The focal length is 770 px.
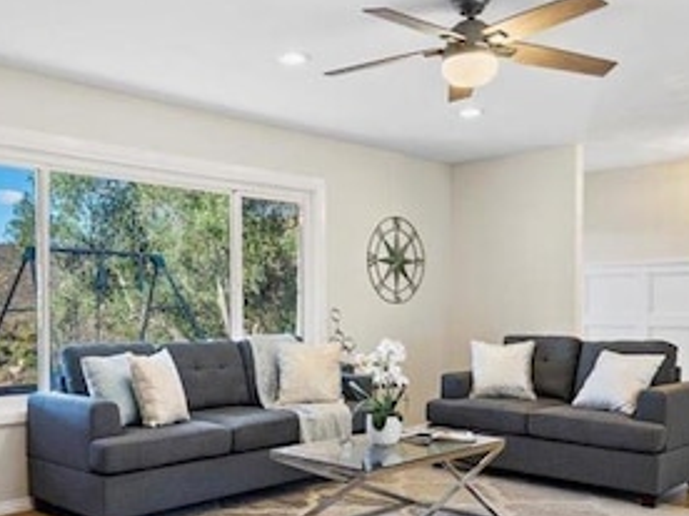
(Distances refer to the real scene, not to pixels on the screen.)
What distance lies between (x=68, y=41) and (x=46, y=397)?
1.82 m

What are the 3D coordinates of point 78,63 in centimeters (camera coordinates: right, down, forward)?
(-142, -101, 424)

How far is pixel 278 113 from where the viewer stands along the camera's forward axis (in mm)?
5348

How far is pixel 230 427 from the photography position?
4144 millimetres

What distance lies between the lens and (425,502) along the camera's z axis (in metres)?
4.25

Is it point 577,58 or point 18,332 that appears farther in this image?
point 18,332

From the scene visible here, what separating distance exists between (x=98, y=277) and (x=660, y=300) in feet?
16.7

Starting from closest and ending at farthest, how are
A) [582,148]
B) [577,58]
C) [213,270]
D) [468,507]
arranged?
1. [577,58]
2. [468,507]
3. [213,270]
4. [582,148]

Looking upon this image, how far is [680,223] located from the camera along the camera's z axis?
7194mm

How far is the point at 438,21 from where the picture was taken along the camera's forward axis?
3.70 metres

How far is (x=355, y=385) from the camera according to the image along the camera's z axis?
5.13m

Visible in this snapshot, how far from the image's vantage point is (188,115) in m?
5.20

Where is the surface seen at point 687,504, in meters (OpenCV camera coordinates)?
(1.96, 1.42, 4.32)

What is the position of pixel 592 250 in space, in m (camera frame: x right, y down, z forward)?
(2.45, -0.04, 7.78)

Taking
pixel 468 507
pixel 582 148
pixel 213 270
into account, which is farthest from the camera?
pixel 582 148

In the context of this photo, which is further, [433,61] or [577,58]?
[433,61]

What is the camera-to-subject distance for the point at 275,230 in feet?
19.3

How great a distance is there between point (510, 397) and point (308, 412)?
1.54 meters

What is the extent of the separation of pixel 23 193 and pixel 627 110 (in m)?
3.90

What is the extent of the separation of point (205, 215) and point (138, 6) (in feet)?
6.83

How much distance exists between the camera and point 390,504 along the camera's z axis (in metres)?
4.19

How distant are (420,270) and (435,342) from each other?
70 centimetres

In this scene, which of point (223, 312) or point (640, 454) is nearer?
point (640, 454)
